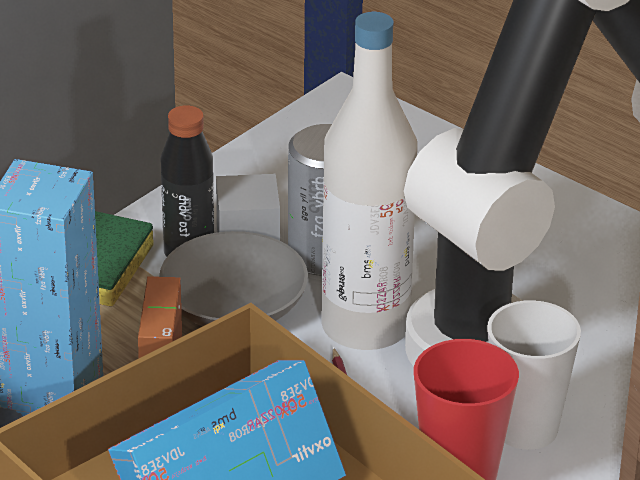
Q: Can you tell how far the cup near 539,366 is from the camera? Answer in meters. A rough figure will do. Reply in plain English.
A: The cup near 539,366 sits about 1.9 m away.
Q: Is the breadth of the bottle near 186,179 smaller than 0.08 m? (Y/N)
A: Y
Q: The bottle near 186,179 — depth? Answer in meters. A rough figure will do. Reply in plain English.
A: I'd say 2.2 m.
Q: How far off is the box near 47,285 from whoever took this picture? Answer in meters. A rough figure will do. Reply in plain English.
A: The depth is 1.9 m.
